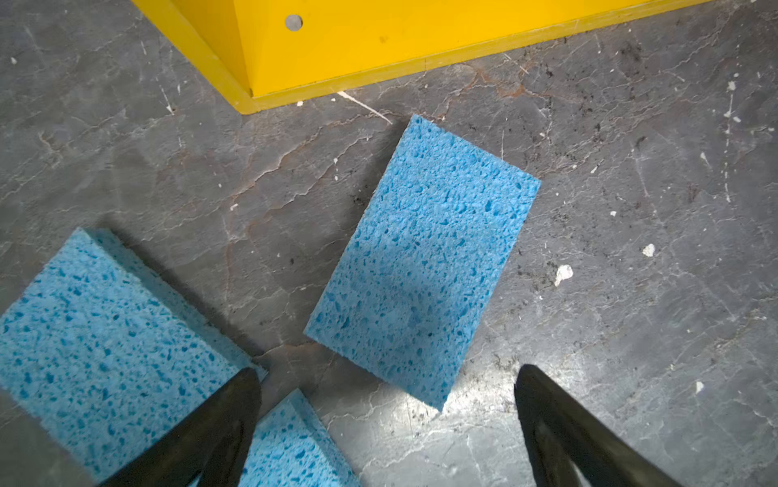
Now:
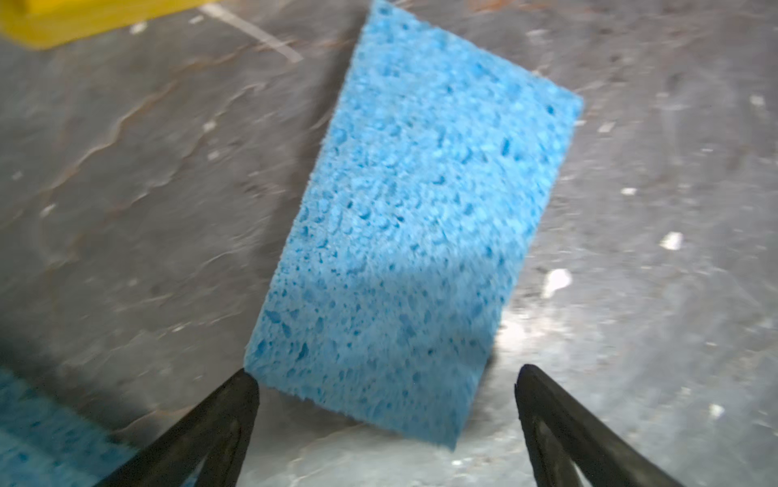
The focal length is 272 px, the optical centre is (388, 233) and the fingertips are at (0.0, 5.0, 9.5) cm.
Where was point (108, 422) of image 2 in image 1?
[250, 350]
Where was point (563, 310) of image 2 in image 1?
[569, 295]
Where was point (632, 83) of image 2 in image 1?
[609, 142]
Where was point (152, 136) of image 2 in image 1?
[300, 165]
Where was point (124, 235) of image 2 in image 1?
[277, 225]
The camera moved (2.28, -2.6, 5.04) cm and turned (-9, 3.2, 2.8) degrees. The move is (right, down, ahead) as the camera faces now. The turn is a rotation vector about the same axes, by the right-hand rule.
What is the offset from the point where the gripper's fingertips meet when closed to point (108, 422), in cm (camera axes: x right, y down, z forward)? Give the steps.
Same point in image 1: (250, 350)
Lens distortion: small
With the camera's turn undone = (250, 350) rotated by (9, -3.2, -2.8) degrees = (243, 311)
Parallax in x = 243 − 108 = 135 px
Pixels from centre = 243 − 388 = -145 px
Depth = (focal length × move right − pixels from centre × move ahead) / parallax = (272 × 2.28 − (-145) × 5.04) / 135 = (620.16 − (-730.8)) / 135 = 1350.96 / 135 = 10.0 cm
Right of the camera ≈ -10.3 cm
Down from the camera ≈ 6.5 cm
Offset = (right, down, depth) − fingertips = (-10.3, 6.5, 10.0) − (0.0, 5.0, 9.5) = (-10.3, 1.5, 0.5) cm
Between the fingers? no
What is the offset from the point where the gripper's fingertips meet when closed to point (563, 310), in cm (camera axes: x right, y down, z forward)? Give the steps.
Same point in image 1: (569, 295)
Lens distortion: small
With the camera's turn undone = (569, 295) rotated by (9, -3.2, -2.8) degrees = (546, 242)
Parallax in y = 242 − 310 = -68 px
Pixels from centre = 242 − 233 = 9 px
Depth = (focal length × move down − pixels from centre × move ahead) / parallax = (272 × (-2.6) − 9 × 5.04) / (-68) = (-707.2 − 45.36) / (-68) = -752.56 / (-68) = 11.1 cm
Right of the camera ≈ 7.2 cm
Down from the camera ≈ 3.0 cm
Offset = (right, down, depth) − fingertips = (7.2, 3.0, 11.1) − (0.0, 5.0, 9.5) = (7.2, -2.0, 1.6) cm
Between the fingers? no
